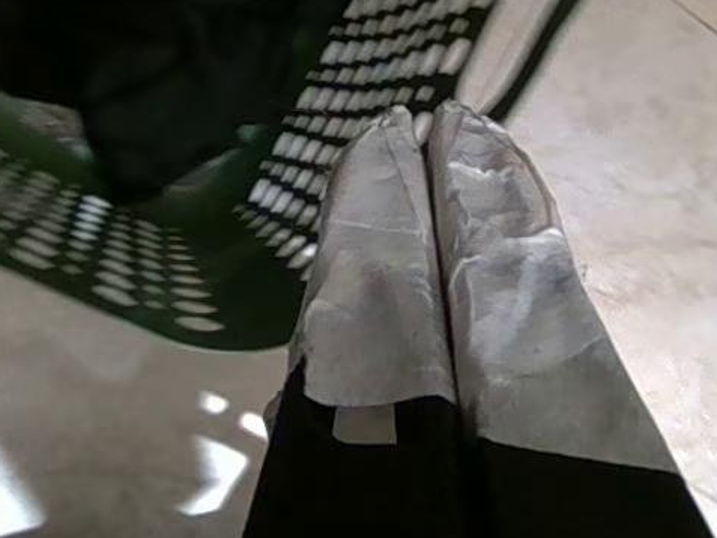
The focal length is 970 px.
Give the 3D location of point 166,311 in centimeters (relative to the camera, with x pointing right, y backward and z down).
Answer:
(-9.3, -46.8, 2.0)

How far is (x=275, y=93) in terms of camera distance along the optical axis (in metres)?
0.718

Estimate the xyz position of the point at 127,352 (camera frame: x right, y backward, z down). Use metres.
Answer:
(-0.171, -0.718, 0.059)

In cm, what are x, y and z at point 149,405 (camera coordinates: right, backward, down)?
(-15.6, -73.1, 9.9)

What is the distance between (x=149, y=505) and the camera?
749 millimetres

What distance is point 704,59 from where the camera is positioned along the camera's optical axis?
946 millimetres

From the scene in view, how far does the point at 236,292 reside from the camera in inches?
21.20

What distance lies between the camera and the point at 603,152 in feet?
3.005

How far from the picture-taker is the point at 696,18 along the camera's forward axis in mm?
942

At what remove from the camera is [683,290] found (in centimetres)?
95.0

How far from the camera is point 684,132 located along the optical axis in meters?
0.944

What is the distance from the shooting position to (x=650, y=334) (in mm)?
941
